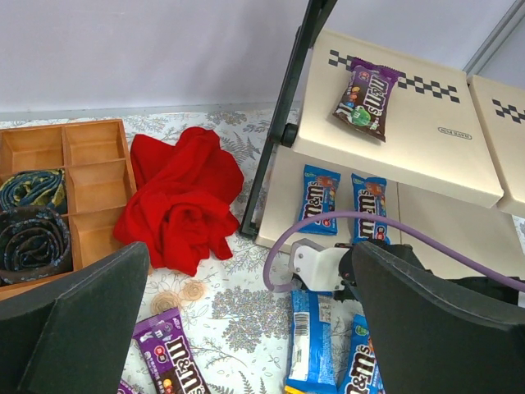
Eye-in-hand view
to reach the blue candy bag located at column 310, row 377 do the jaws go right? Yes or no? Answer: Yes
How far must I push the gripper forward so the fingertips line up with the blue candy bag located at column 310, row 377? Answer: 0.030m
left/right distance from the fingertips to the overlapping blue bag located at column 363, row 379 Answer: Right: 0.135m
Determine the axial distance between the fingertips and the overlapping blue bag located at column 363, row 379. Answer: 0.028m
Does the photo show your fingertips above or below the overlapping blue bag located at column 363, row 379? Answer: Above
